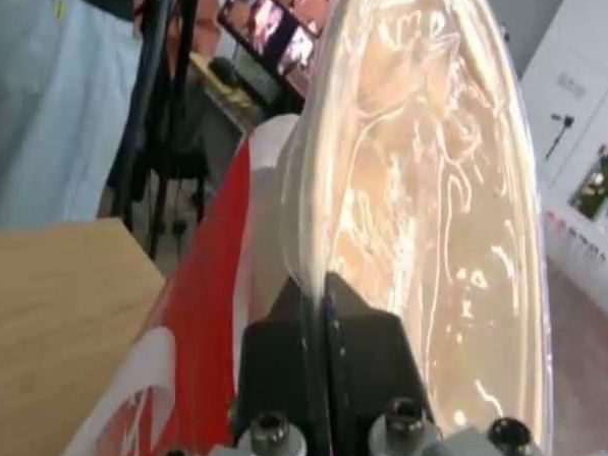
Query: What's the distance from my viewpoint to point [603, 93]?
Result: Roughly 4140 mm.
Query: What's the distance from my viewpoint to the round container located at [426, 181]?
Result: Roughly 228 mm.
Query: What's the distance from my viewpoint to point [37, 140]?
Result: Roughly 748 mm.
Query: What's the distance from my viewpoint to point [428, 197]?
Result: Roughly 228 mm.
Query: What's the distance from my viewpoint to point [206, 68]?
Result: Roughly 1390 mm.
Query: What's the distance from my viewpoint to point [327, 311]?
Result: Roughly 133 mm.
